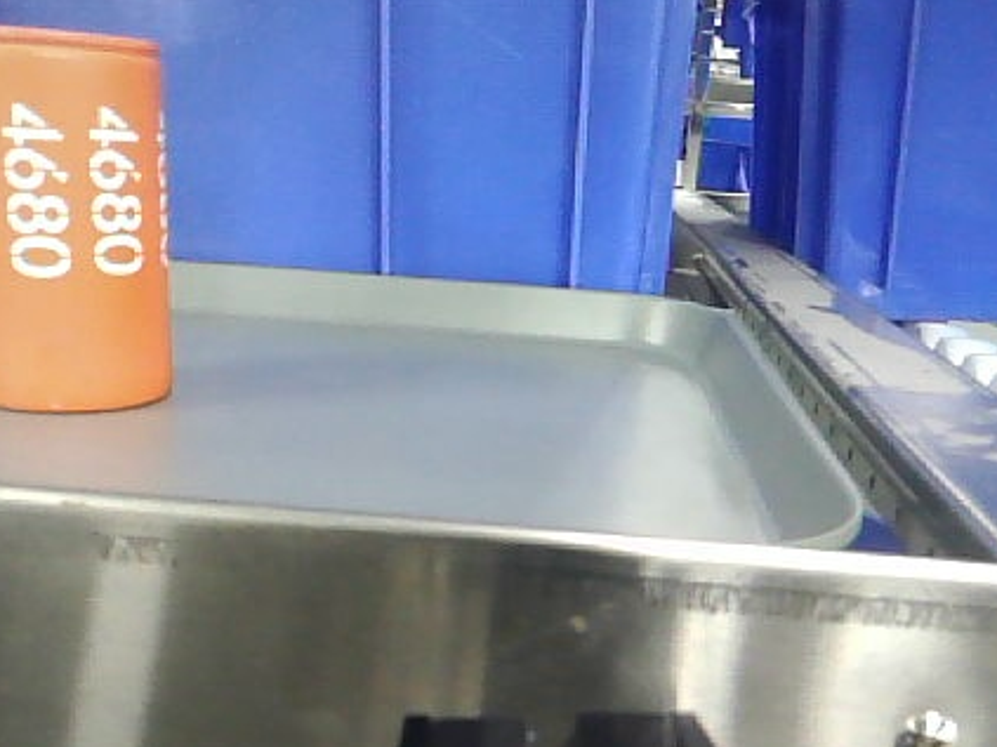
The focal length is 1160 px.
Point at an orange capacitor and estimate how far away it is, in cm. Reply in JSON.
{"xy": [50, 215], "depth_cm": 25.2}
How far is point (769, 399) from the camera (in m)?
0.284
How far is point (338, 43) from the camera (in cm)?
39.2
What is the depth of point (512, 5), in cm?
38.7
